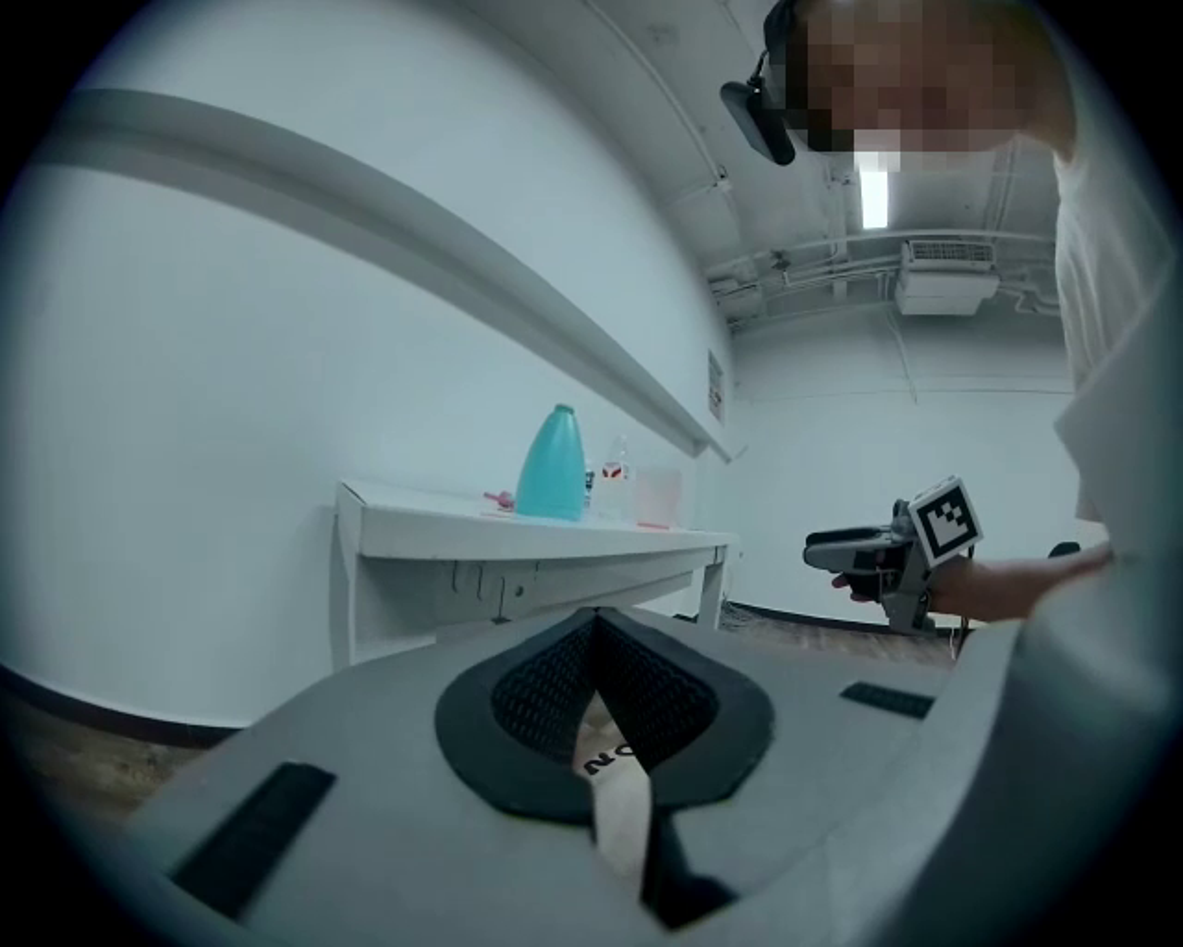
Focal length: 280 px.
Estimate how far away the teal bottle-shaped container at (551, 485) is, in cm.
32.6
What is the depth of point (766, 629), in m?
1.833
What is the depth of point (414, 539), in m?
0.122
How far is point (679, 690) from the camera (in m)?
0.062
